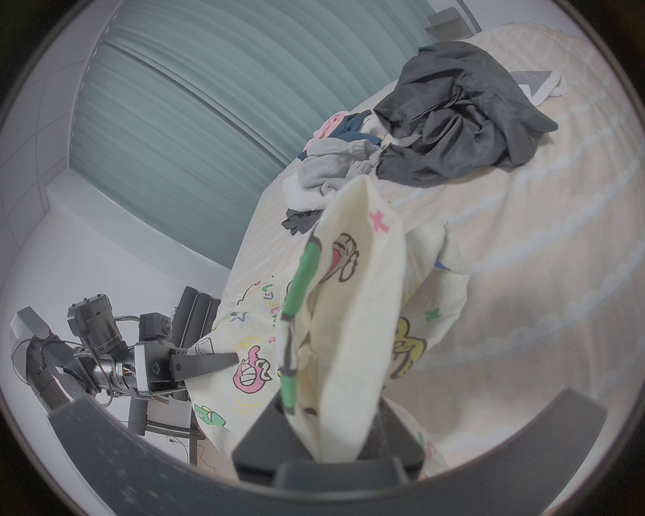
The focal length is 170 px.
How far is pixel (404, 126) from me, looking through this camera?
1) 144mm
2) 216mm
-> 2
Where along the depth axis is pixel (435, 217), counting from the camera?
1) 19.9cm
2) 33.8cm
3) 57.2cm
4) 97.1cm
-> 1
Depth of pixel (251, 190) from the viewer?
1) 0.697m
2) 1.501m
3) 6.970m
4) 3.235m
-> 2
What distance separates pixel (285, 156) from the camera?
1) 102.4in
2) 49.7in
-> 2
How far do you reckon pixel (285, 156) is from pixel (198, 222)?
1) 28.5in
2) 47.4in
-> 2
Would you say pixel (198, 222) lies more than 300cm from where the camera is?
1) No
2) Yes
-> 1
